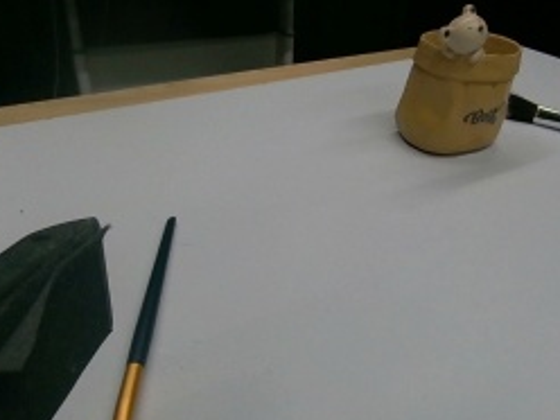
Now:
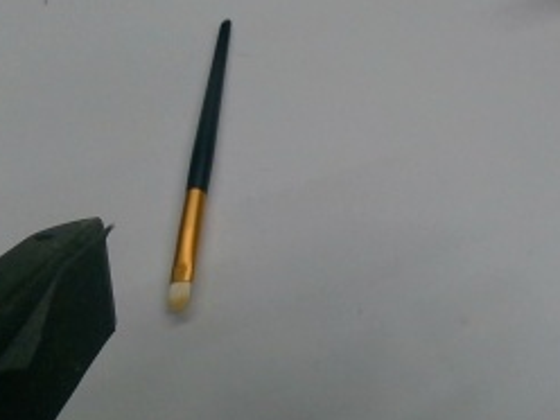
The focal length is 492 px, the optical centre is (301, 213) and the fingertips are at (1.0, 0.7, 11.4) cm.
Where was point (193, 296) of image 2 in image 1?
out of view
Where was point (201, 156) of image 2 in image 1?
[142, 333]
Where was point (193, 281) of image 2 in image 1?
out of view
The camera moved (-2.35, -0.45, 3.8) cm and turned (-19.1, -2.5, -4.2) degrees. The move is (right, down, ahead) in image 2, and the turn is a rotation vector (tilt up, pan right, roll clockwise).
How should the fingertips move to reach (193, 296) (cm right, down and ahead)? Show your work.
Same point in image 1: out of view, so can't triangulate
Depth by eye ≈ 15.0 cm
Right of the camera = (x - centre x) · depth / focal length = (193 - 301) · 15.0 / 492 = -3.3 cm
Down from the camera = (y - centre y) · depth / focal length = (296 - 213) · 15.0 / 492 = 2.5 cm
From the fingertips = (right, down, depth) - fingertips = (-3.3, 2.5, 15.0) - (1.0, 0.7, 11.4) = (-4.3, 1.8, 3.6) cm
Would the fingertips close on that exact spot? no
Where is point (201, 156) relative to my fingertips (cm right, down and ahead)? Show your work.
Same point in image 1: (142, 333)
Lens distortion: small
Corrected for the turn = (142, 333) rotated by (19.1, 2.5, 4.2) degrees = (166, 155)
Shift in x = 166 - 201 = -35 px
Pixels from centre = 166 - 301 = -135 px
Depth = (focal length · move right - pixels from centre · move ahead) / shift = (492 · (-2.35) - (-135) · 3.8) / (-35) = (-1156.2 - (-513)) / (-35) = -643.2 / (-35) = 18.4 cm
Right of the camera = (x - centre x) · depth / focal length = (201 - 301) · 18.4 / 492 = -3.7 cm
Down from the camera = (y - centre y) · depth / focal length = (156 - 213) · 18.4 / 492 = -2.1 cm
From the fingertips = (right, down, depth) - fingertips = (-3.7, -2.1, 18.4) - (1.0, 0.7, 11.4) = (-4.7, -2.8, 7.0) cm
Would the fingertips close on that exact spot? no
